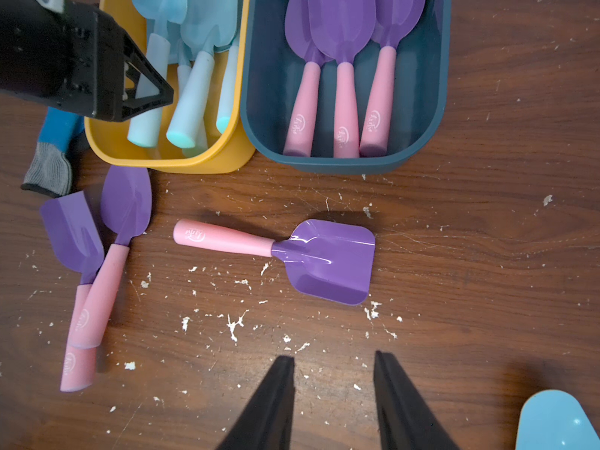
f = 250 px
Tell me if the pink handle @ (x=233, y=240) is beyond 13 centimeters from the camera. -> Yes.
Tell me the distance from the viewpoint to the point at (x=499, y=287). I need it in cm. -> Around 21.2 centimeters.
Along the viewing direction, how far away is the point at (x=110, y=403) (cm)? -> Around 31.2 centimeters.
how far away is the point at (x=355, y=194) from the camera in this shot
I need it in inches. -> Around 10.2 inches.
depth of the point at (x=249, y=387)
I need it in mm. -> Around 267 millimeters.
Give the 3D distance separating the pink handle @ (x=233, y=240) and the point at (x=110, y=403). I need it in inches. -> Around 9.2 inches.
